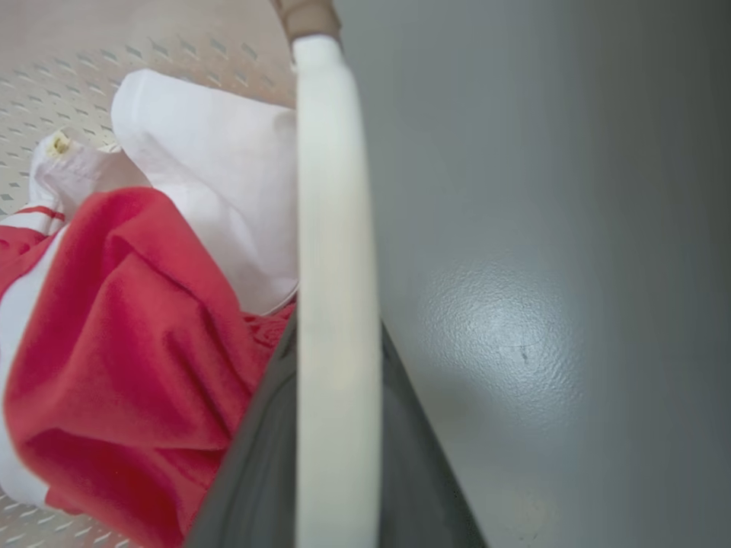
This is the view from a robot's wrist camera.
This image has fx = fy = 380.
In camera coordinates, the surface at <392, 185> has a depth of 0.201 m.
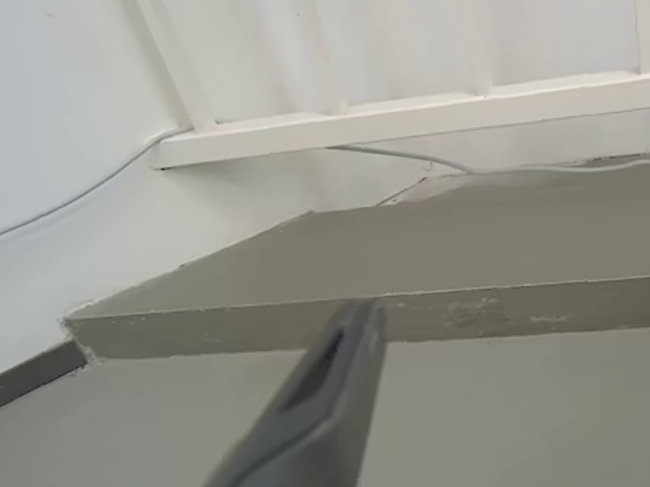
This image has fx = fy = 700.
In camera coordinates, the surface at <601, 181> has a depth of 0.921 m.
